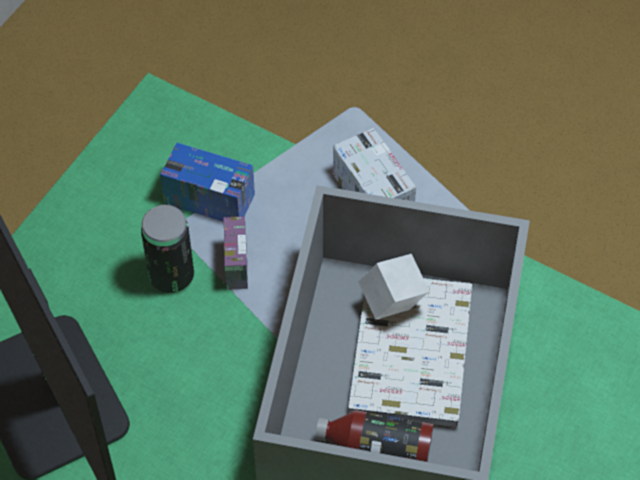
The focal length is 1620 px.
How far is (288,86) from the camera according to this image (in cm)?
355.0

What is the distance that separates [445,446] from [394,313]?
205 mm

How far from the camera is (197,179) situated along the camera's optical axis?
2.381 m

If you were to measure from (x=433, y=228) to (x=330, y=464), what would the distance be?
1.293ft

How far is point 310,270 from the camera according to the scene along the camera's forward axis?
7.413 ft

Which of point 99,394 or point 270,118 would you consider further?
point 270,118

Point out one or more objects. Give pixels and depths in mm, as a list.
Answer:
- cube [393,286]: 2249 mm

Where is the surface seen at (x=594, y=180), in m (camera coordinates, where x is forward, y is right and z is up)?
(3.412, 0.579, 0.125)

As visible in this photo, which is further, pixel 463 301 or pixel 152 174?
pixel 152 174

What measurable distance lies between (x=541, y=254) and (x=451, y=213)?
111.0 cm

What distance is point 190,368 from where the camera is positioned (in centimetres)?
229.9

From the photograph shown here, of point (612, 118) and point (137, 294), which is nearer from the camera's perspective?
point (137, 294)

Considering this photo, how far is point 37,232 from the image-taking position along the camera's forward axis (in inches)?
95.49

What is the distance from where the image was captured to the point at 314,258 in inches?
89.90

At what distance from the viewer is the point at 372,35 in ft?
11.905

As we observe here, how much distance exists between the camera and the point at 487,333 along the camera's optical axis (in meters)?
2.325

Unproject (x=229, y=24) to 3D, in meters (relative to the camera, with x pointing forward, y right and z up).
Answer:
(3.647, -0.204, 0.486)

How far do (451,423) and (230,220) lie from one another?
17.20 inches
